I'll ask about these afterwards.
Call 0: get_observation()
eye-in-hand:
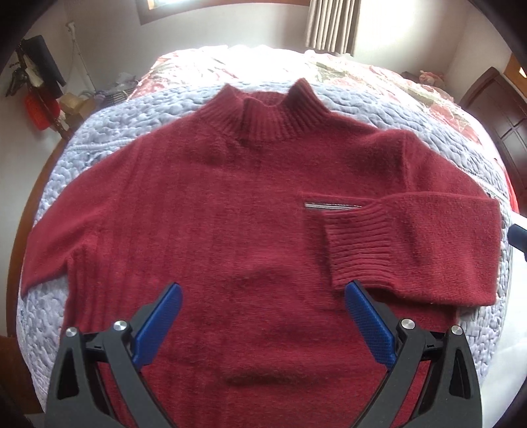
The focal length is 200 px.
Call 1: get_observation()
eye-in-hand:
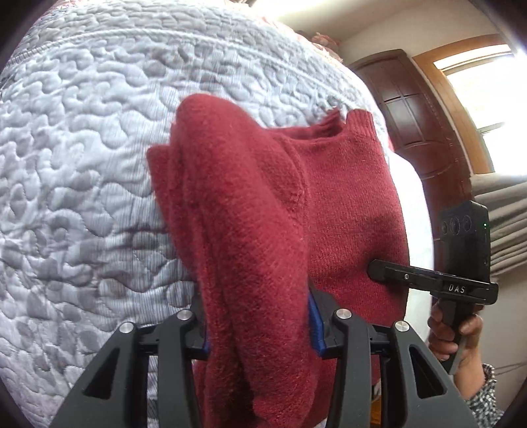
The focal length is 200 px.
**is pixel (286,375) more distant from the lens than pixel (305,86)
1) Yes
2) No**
2)

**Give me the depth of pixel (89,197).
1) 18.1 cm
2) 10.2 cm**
2)

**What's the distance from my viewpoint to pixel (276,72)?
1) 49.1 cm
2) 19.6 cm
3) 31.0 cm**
2)

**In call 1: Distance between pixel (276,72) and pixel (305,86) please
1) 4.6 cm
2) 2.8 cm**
1)

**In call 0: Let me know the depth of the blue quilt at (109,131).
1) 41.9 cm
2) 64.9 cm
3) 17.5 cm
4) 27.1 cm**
4)

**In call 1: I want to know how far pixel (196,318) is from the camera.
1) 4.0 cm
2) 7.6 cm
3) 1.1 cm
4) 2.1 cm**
2)

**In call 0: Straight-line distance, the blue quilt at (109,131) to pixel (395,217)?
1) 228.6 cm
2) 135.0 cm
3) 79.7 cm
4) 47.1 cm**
4)

